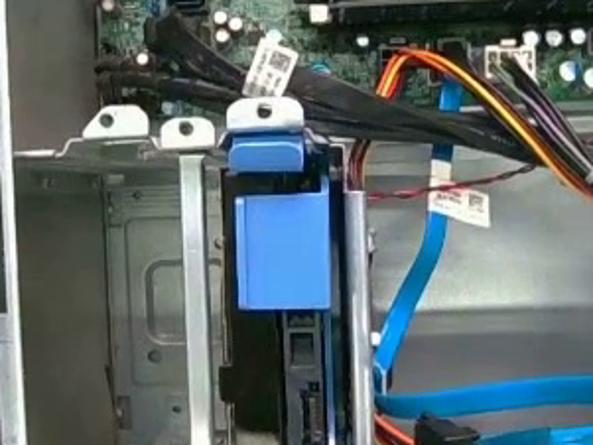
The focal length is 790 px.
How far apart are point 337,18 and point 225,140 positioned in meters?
0.14

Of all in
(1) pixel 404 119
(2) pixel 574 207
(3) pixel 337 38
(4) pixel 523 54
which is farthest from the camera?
(2) pixel 574 207

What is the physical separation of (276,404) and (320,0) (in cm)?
17.2

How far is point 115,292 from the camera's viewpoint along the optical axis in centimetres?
33.7

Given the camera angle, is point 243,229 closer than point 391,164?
Yes

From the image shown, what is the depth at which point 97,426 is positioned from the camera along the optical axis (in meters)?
0.29

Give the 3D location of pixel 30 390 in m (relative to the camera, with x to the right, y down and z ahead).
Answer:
(-0.077, 0.049, 0.224)

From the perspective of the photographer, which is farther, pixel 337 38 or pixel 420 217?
pixel 420 217

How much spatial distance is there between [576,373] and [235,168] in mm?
223

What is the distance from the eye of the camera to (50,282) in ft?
0.84

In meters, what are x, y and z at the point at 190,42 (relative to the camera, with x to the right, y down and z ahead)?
(-0.036, -0.061, 0.262)

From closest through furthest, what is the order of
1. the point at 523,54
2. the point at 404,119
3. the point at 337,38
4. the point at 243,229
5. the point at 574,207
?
the point at 243,229 < the point at 404,119 < the point at 523,54 < the point at 337,38 < the point at 574,207

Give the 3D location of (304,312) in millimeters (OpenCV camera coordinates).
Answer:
(2, 21, 183)

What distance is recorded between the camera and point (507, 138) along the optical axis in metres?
0.27

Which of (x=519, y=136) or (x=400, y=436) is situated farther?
(x=519, y=136)

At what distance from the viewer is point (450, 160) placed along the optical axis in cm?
27.5

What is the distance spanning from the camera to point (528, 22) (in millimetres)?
308

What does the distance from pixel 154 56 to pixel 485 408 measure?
18.6 centimetres

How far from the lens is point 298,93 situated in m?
0.25

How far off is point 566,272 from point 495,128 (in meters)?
0.10

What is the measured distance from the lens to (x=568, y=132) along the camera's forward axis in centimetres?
26.2

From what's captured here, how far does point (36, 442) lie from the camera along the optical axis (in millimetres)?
224

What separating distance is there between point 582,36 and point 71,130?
19.5 centimetres
